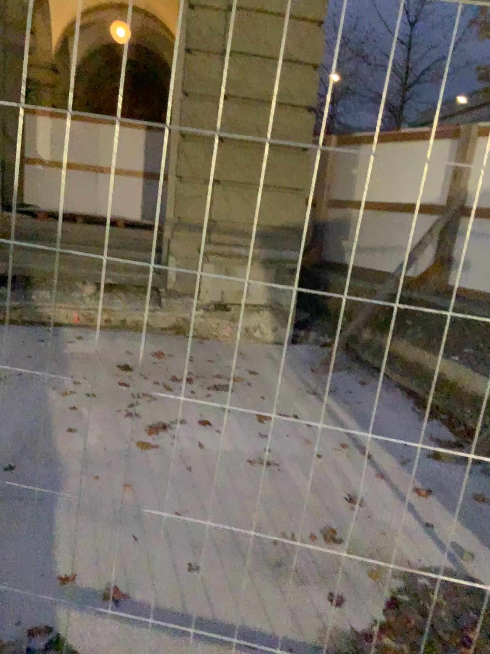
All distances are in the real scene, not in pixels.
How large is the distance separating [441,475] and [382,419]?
1.23 meters

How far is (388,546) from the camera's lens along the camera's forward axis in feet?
9.06

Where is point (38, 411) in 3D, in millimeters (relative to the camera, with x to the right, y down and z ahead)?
(-1506, 669, 3955)

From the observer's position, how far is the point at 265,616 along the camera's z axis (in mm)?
2172

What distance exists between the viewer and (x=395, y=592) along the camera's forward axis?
241cm

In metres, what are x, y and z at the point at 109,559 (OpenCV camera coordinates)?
(-0.59, 1.06, 2.39)

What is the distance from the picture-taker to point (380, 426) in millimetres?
4816

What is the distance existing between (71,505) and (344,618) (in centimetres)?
144

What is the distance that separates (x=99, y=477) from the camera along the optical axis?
10.1ft

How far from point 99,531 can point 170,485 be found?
1.82 ft

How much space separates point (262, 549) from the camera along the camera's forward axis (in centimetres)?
261

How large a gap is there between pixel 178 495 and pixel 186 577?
65 centimetres

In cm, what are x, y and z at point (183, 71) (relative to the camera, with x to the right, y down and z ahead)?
(-12, -51, 111)

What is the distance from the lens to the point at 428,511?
319 cm

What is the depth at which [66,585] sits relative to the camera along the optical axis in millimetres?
2191

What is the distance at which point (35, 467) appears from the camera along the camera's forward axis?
3.13 m
